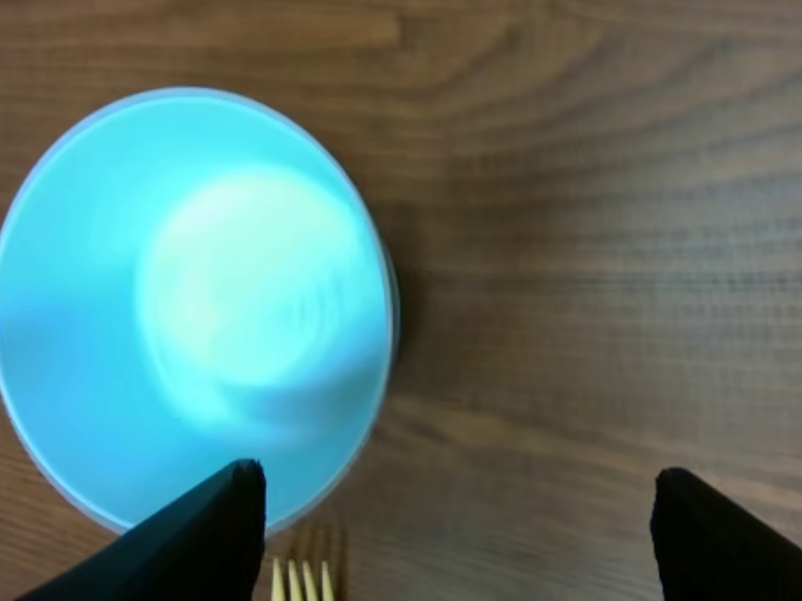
Prompt: how far left or right do the fingers have to go to be in line with the bowl at (193, 302)
(in m)
Response: left by 0.093 m

Prompt: How far away does the bowl at (193, 302) sit from the point where this was shot? (in m)
Response: 0.197 m

